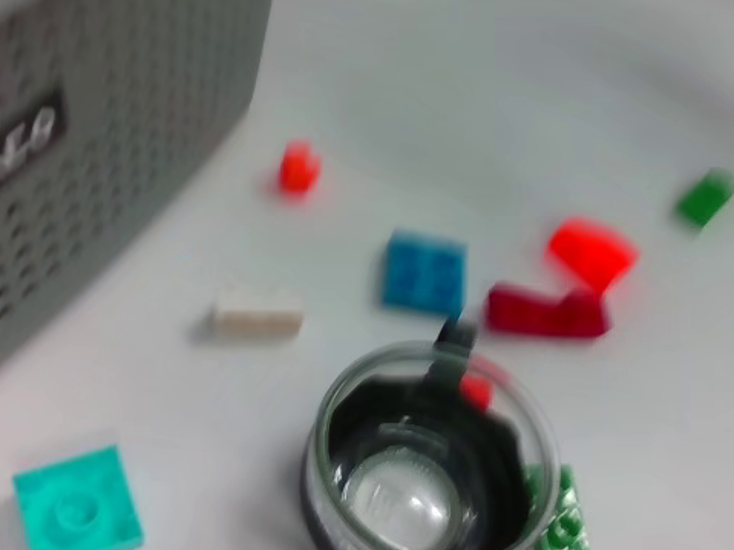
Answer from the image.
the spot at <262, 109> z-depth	420 millimetres.
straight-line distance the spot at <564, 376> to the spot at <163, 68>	189 millimetres.
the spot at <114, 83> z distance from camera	274 millimetres.
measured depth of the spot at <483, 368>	323 millimetres.
